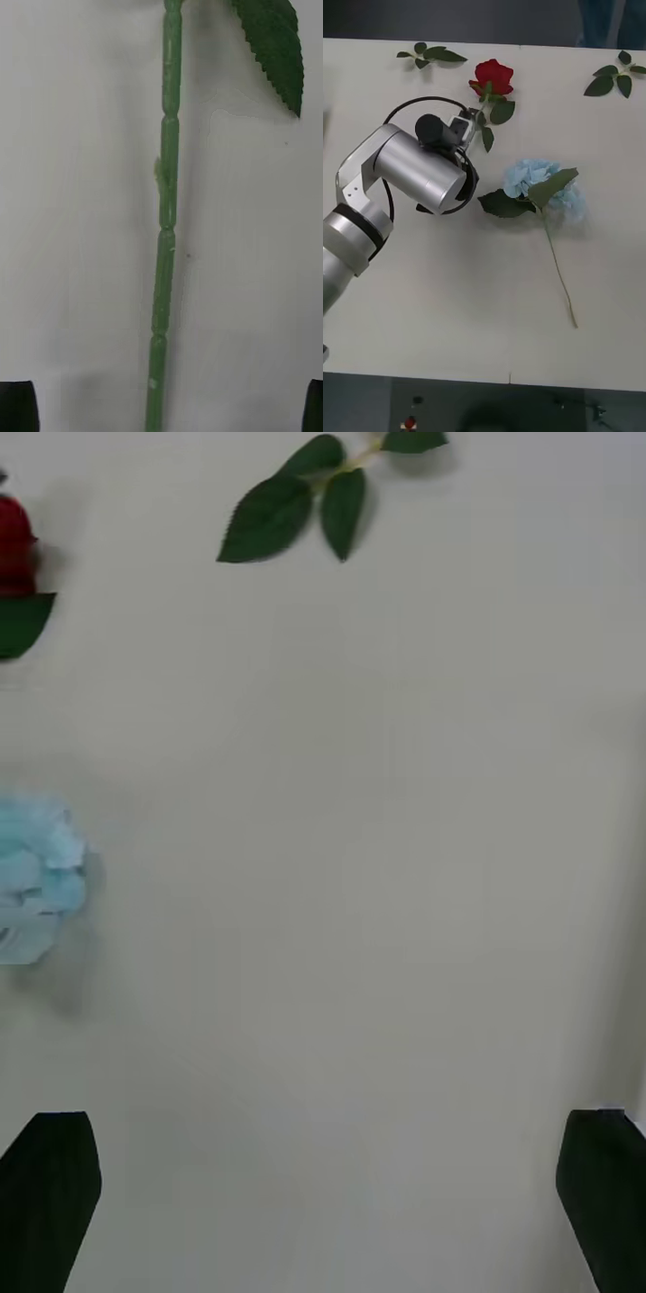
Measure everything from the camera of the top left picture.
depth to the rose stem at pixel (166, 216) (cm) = 12
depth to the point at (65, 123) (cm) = 13
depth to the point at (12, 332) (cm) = 13
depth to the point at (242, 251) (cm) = 12
